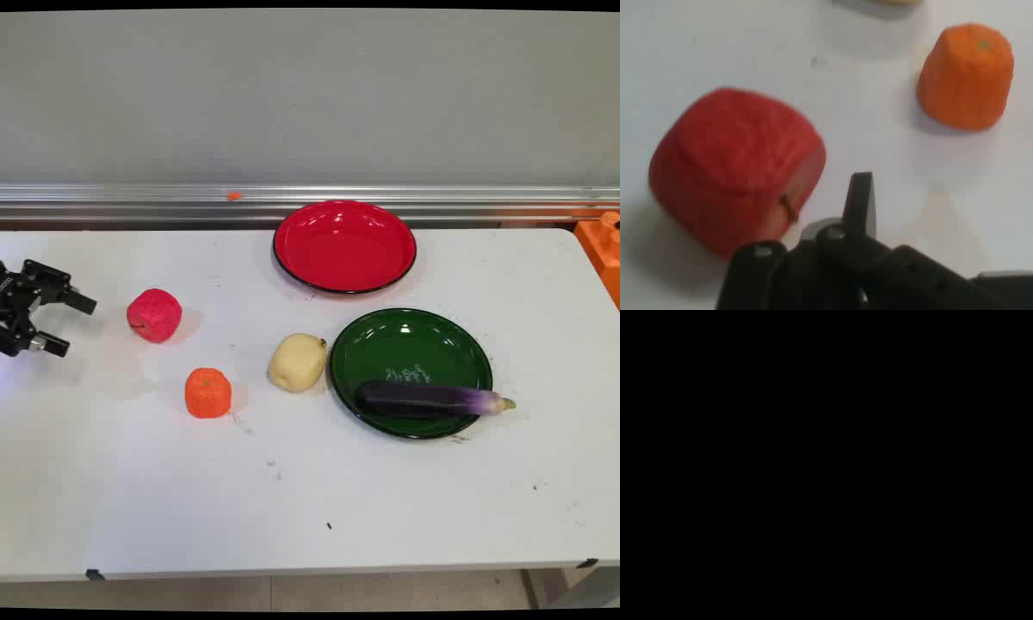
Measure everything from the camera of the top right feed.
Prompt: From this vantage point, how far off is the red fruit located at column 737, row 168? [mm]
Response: 232 millimeters

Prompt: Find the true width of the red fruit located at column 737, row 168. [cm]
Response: 7.3 centimeters

